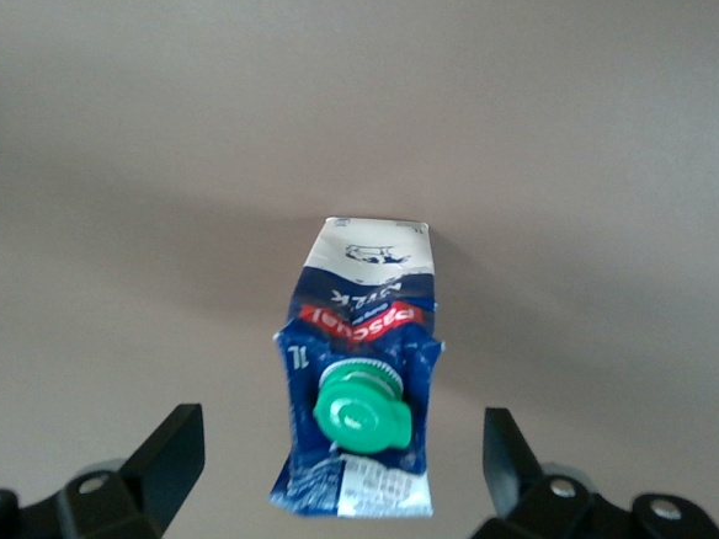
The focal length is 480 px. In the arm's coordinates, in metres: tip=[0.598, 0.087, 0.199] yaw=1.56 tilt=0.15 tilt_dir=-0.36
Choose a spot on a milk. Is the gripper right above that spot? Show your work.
Milk: pixel (366, 355)
Where the gripper would land: (349, 414)
Offset right in the image ≈ 0.006 m
Offset up in the image ≈ 0.015 m
Image right, in the arm's axes = (cos(yaw), sin(yaw)) = (cos(1.56), sin(1.56)) = (0.011, 1.000)
Image up, in the arm's axes = (-sin(yaw), cos(yaw)) = (-1.000, 0.011)
Move = offset right × image right + offset up × image up = 0.006 × (0.011, 1.000) + 0.015 × (-1.000, 0.011) = (-0.015, 0.006) m
New position = tip + move = (0.598, 0.087) + (-0.015, 0.006) = (0.583, 0.093) m
Length of the move = √((-0.015)² + 0.006²) = 0.016 m
Lined up (within 0.02 m)? 0.016 < 0.02, so yes
